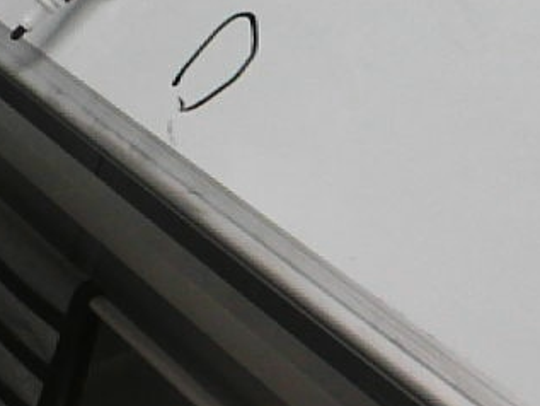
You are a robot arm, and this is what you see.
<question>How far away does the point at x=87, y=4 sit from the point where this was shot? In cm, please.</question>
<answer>42.8cm</answer>
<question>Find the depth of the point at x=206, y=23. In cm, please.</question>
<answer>39.7cm</answer>
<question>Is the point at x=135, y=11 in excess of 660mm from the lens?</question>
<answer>no</answer>
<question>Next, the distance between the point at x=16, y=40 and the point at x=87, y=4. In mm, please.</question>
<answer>43mm</answer>
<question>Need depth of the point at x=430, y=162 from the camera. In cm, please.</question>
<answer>33.1cm</answer>
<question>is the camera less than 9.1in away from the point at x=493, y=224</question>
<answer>no</answer>
